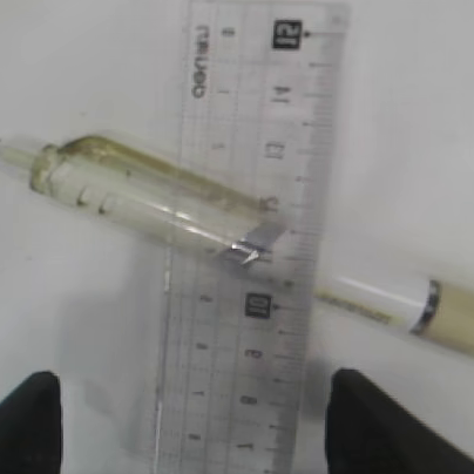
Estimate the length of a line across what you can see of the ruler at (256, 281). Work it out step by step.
Real span ≈ 3.2 cm
Endpoints: (167, 272), (311, 287)
Span in pixels = sqrt((311 - 167)^2 + (287 - 272)^2) = 145 px
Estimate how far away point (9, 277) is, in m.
0.137
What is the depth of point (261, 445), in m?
0.129
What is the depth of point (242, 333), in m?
0.126
